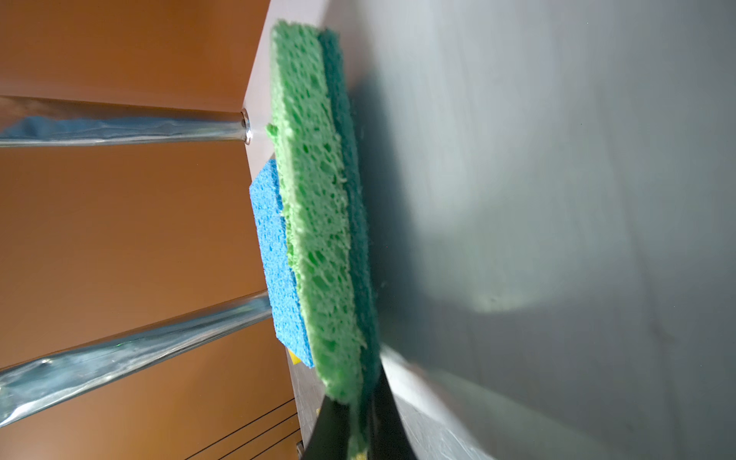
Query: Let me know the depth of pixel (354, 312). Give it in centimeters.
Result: 7.3 cm.
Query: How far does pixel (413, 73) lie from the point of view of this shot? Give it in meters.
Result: 0.067 m.
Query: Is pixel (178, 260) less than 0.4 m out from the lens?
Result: Nope.
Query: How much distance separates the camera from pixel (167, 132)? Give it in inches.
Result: 8.4 in.
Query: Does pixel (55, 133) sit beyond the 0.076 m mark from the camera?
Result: Yep.
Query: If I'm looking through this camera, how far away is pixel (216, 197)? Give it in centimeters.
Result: 57.0 cm.
